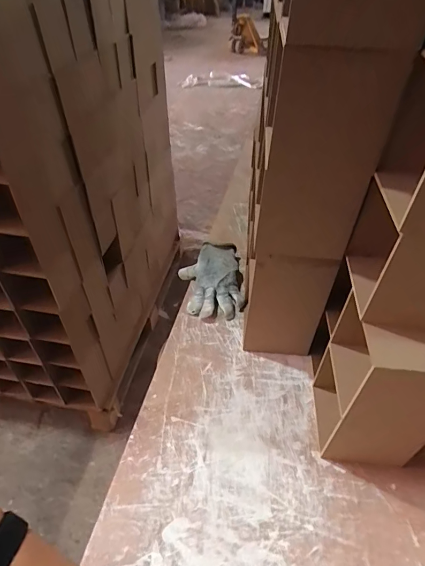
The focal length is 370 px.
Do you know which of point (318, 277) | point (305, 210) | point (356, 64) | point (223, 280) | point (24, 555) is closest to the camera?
point (24, 555)

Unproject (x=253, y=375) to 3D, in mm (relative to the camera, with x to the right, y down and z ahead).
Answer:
(65, 147, 584)

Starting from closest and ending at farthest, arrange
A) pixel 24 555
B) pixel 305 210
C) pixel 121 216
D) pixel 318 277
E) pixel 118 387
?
pixel 24 555, pixel 305 210, pixel 318 277, pixel 121 216, pixel 118 387

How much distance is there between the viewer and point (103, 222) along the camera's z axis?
0.987 meters

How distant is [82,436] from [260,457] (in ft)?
3.037

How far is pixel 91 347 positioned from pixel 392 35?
92.5 cm

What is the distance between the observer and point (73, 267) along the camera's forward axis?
31.96 inches

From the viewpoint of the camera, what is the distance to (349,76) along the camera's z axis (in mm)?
312

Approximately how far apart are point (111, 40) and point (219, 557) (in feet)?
3.332

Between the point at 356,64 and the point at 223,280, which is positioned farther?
the point at 223,280

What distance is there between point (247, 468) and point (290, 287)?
0.814 ft

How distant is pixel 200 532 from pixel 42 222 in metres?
0.577

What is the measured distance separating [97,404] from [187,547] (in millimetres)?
784

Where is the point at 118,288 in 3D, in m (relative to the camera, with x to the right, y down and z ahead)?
(-0.294, 0.017, 1.143)

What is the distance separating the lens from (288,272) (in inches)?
19.23

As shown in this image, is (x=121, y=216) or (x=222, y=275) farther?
(x=121, y=216)

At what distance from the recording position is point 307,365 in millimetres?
597

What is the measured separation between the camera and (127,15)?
92.3cm

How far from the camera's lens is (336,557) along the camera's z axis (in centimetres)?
41.4

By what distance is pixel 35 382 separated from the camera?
3.622ft

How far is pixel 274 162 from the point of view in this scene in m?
0.374

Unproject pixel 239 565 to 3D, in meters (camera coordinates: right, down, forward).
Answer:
(0.030, 0.313, 0.407)

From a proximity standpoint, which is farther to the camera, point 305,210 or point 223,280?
point 223,280
